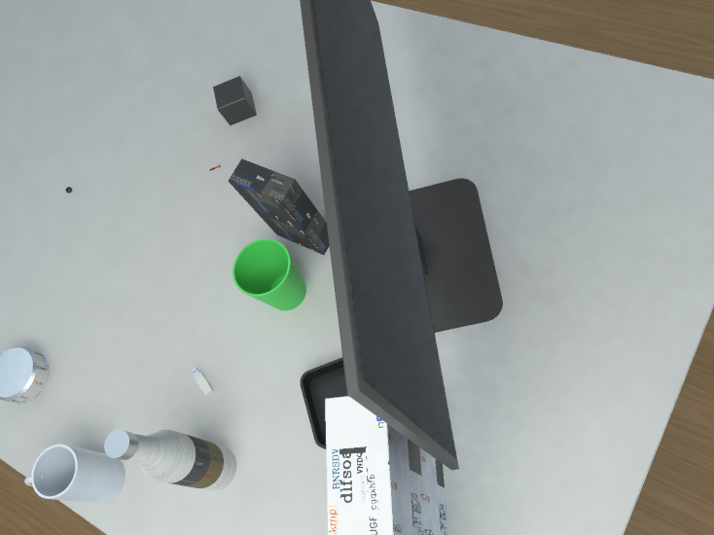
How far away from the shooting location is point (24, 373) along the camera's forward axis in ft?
3.396

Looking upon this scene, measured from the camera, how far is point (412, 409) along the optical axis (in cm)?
51.4

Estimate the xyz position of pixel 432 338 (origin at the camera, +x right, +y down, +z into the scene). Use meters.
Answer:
(0.081, 0.077, 0.732)

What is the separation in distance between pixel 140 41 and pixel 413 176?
0.632 metres

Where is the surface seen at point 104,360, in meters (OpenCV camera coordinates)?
(-0.385, 0.142, 1.046)

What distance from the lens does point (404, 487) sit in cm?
61.6

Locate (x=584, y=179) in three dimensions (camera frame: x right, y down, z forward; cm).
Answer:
(31.5, -12.2, 94.1)

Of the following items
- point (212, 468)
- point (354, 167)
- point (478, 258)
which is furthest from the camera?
point (478, 258)

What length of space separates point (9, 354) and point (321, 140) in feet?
2.719

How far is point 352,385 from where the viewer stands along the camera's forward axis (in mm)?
372

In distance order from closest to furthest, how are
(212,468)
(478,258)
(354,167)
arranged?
(354,167), (212,468), (478,258)

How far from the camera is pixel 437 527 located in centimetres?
74.9

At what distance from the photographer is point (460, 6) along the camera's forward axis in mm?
2182

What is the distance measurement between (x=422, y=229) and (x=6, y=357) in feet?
2.185

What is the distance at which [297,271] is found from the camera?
945 millimetres

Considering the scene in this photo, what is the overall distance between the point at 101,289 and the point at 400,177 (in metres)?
0.573

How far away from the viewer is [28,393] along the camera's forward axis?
1.035 m

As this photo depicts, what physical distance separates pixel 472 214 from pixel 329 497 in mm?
501

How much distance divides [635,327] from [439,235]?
285 mm

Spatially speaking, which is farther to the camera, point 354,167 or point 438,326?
point 438,326

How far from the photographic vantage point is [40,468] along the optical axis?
2.941ft

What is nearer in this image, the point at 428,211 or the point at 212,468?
the point at 212,468
